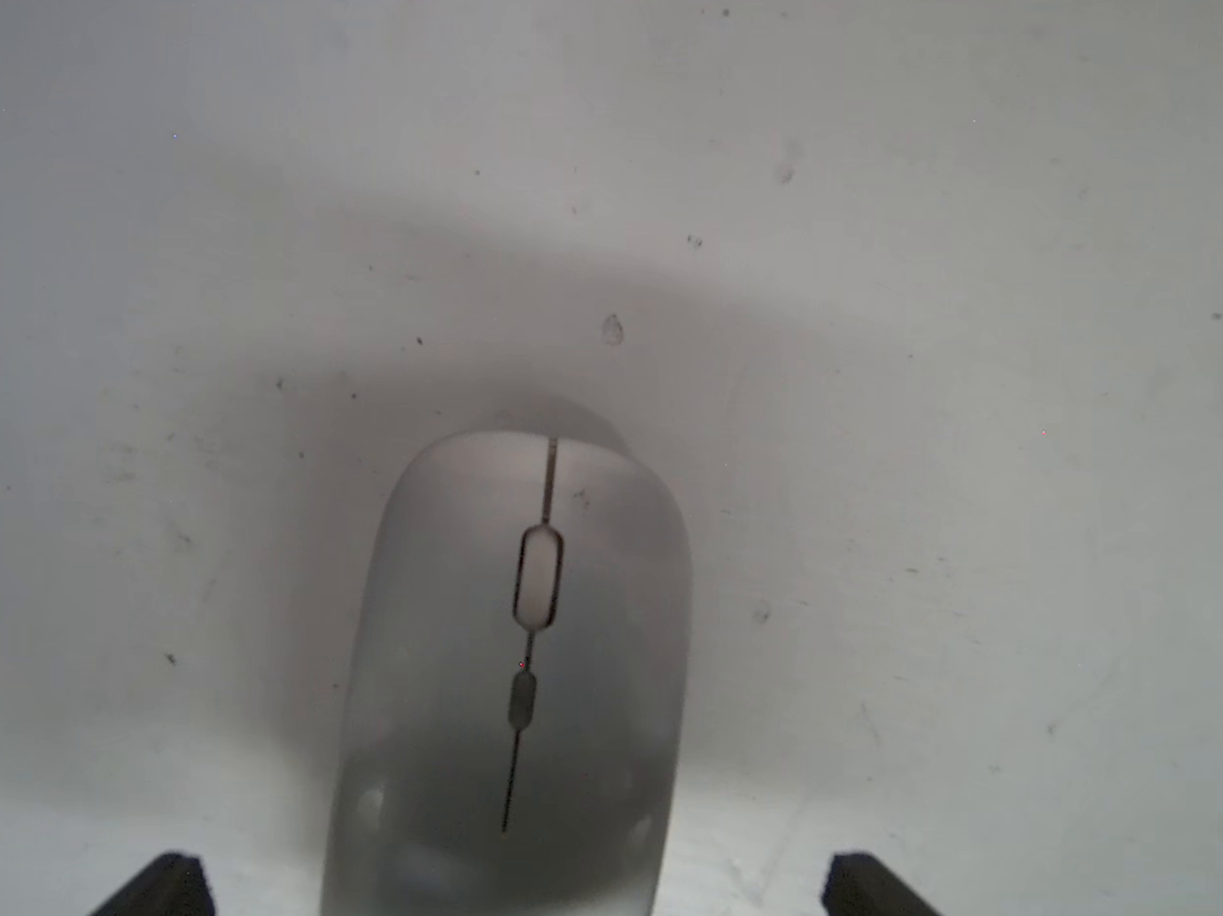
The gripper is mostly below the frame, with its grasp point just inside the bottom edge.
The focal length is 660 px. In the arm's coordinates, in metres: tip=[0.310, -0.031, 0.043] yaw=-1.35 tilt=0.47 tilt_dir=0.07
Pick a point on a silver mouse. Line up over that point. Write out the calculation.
Silver mouse: pixel (510, 730)
Going straight down, the gripper lands at: (519, 858)
Offset right in the image ~ -0.001 m
Offset up in the image ~ 0.019 m
Image right, in the arm's axes = (cos(yaw), sin(yaw)) = (cos(-1.35), sin(-1.35)) = (0.219, -0.976)
Image up, in the arm's axes = (-sin(yaw), cos(yaw)) = (0.976, 0.219)
Move = offset right * image right + offset up * image up = -0.001 * (0.219, -0.976) + 0.019 * (0.976, 0.219) = (0.018, 0.005) m
New position = tip + move = (0.310, -0.031) + (0.018, 0.005) = (0.328, -0.026) m
Length of the move = sqrt(0.018**2 + 0.005**2) = 0.019 m
Lined up already (within 0.02 m)? 0.019 < 0.02, so yes
